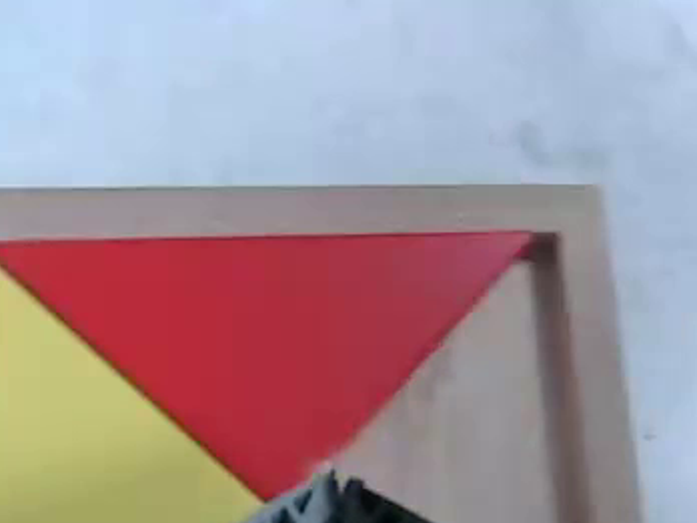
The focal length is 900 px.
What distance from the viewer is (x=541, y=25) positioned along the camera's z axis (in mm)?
197

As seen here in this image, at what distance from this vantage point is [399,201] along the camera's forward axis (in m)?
0.173

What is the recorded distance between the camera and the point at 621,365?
167mm

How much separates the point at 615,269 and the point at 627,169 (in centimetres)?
2.2

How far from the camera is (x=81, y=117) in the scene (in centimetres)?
17.6

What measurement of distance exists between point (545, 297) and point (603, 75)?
5.4 centimetres

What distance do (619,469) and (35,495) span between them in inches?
3.94

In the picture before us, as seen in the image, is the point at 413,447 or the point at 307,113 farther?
the point at 307,113

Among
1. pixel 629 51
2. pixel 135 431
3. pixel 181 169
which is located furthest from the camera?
pixel 629 51

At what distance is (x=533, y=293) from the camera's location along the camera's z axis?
171 mm

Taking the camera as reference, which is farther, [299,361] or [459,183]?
[459,183]

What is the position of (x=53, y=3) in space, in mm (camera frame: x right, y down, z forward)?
(-57, -49, 183)

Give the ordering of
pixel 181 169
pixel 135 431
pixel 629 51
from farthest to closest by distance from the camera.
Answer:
pixel 629 51 → pixel 181 169 → pixel 135 431

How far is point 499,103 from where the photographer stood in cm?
18.8

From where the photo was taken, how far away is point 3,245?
15.8cm

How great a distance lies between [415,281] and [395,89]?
0.044 meters

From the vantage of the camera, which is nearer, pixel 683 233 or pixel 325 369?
pixel 325 369

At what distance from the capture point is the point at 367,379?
15.7cm

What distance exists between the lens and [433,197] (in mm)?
174

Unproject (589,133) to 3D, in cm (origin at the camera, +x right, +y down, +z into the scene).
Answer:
(5.0, -2.6, 18.8)

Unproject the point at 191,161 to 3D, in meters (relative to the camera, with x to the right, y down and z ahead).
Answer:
(-0.030, -0.019, 0.175)

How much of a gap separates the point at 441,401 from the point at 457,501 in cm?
1.8

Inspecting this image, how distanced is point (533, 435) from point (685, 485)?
31mm
